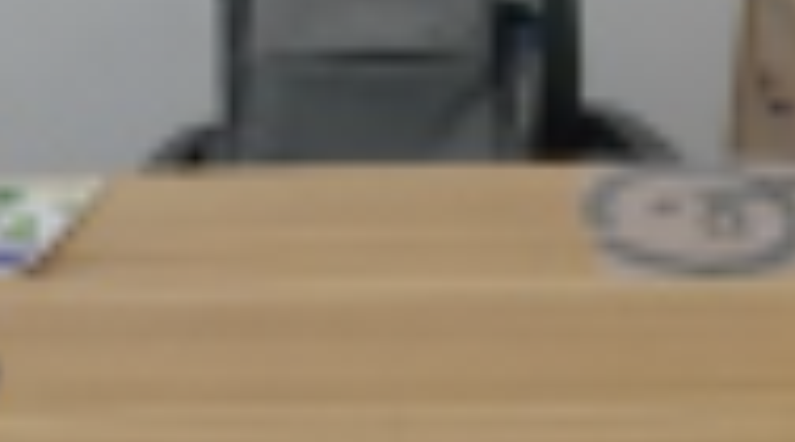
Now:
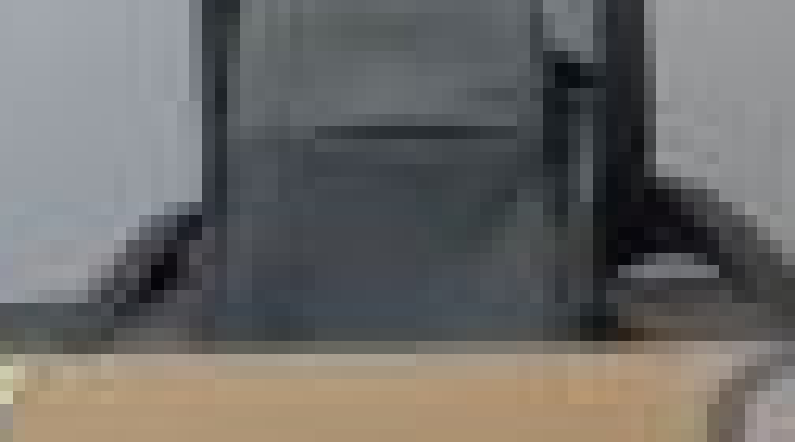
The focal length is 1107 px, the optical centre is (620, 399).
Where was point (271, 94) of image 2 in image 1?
[279, 25]
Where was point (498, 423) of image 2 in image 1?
[439, 202]
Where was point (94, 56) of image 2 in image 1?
[114, 29]
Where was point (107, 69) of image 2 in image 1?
[125, 40]
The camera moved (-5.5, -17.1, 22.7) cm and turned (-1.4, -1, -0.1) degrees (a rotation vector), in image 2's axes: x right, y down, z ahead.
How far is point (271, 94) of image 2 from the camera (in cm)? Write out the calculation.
Same point in image 1: (279, 25)
Lens distortion: too large to triangulate
Depth by eye ~ 86.6 cm
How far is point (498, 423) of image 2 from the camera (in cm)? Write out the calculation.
Same point in image 1: (439, 202)
Lens distortion: small
With the camera's turn undone = (439, 202) rotated by (1.4, 1, 0.1) degrees = (458, 174)
Shift in y = 174 - 423 = -249 px
Pixels from centre = 174 - 399 = -225 px
Depth = (focal length * move down - pixels from centre * move ahead) / shift = (1107 * (-17.1) - (-225) * 22.7) / (-249) = (-18929.7 - (-5107.5)) / (-249) = -13822.2 / (-249) = 55.5 cm
